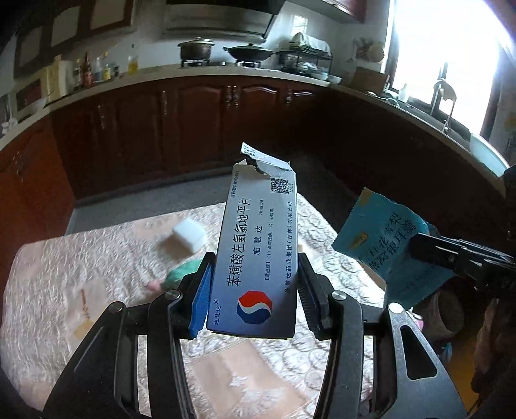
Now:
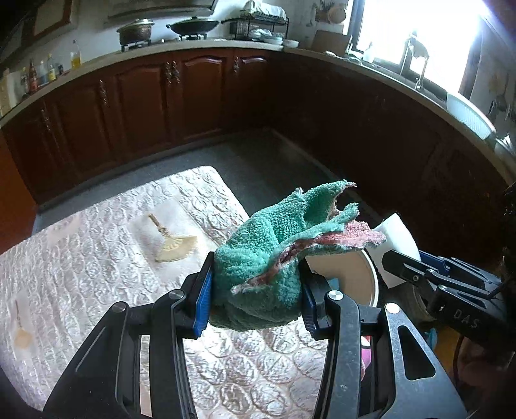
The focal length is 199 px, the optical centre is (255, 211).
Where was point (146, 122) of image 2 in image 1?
[201, 139]
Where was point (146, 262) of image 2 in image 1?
hidden
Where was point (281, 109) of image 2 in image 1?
[323, 142]
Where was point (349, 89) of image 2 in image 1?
[387, 129]
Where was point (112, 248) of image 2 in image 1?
hidden
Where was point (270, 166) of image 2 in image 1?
[312, 195]
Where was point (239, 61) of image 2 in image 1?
[291, 93]
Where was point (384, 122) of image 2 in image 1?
[416, 162]
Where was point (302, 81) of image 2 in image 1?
[345, 117]
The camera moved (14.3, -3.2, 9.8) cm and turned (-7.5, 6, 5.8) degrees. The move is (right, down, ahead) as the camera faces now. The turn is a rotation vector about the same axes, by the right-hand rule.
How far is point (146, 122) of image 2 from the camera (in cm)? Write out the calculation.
In image 1: (201, 139)
Lens distortion: too large to triangulate
Estimated depth ≈ 100.4 cm
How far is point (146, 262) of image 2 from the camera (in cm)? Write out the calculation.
In image 1: hidden, so can't triangulate
Estimated depth ≈ 25.0 cm
